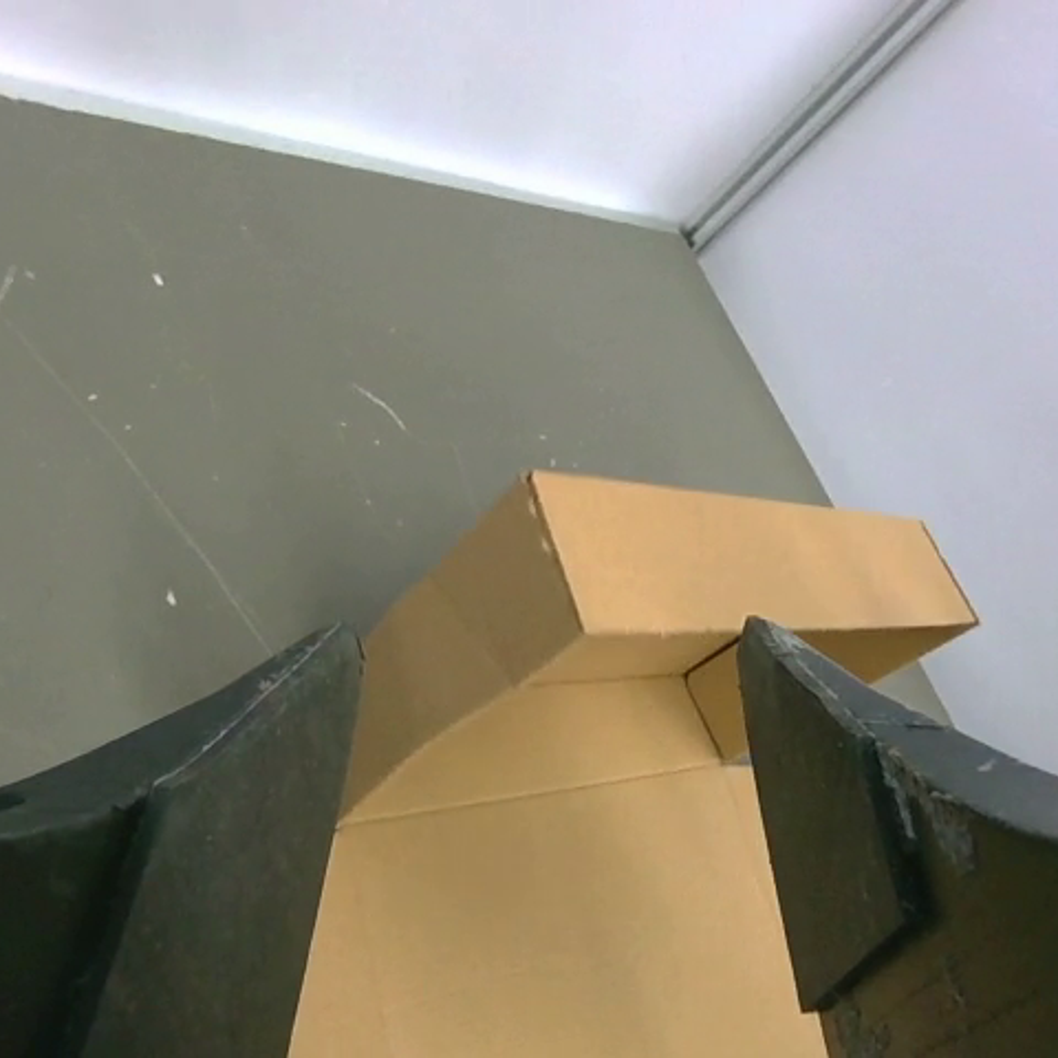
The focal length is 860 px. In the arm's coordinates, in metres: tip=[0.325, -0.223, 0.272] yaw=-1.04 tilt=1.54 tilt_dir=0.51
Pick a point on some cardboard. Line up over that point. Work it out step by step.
Cardboard: at (552, 882)
Spot straight below the gripper: (157, 932)
Offset right in the image ≈ 0.177 m
Offset up in the image ≈ 0.048 m
Image right, in the arm's axes = (cos(yaw), sin(yaw)) = (cos(-1.04), sin(-1.04)) = (0.506, -0.862)
Image up, in the arm's axes = (-sin(yaw), cos(yaw)) = (0.862, 0.506)
Move = offset right × image right + offset up × image up = 0.177 × (0.506, -0.862) + 0.048 × (0.862, 0.506) = (0.131, -0.128) m
Target = tip + move = (0.325, -0.223) + (0.131, -0.128) = (0.456, -0.351) m
Length of the move = √(0.131² + (-0.128)²) = 0.183 m
Lined up to begin with (within 0.02 m)? 0.183 ≥ 0.02, so no
